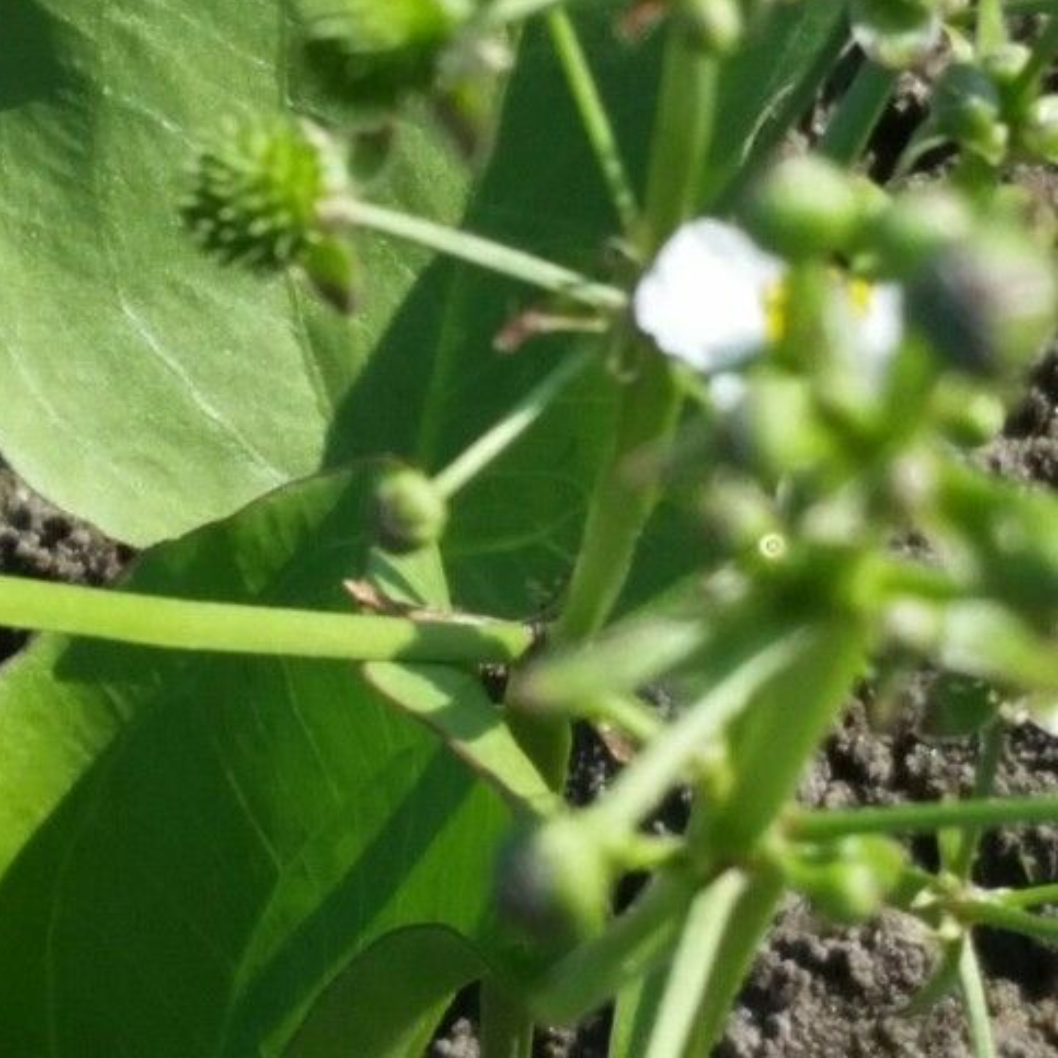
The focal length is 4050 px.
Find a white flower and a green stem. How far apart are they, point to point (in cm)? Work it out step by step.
White flower: pixel (750, 307), depth ≈ 19.6 cm
Green stem: pixel (178, 621), depth ≈ 21.3 cm
Offset in the image plane ≈ 3.3 cm
Depth offset = 21.3 - 19.6 = 1.7 cm
Straight-line distance = √(offset in the image plane² + depth offset²) = √(3.3² + 1.7²) = 3.7 cm
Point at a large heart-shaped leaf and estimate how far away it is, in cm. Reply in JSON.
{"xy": [198, 837], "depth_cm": 25.8}
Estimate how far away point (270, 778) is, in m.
0.255
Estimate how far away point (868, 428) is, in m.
0.173
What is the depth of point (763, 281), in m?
0.198
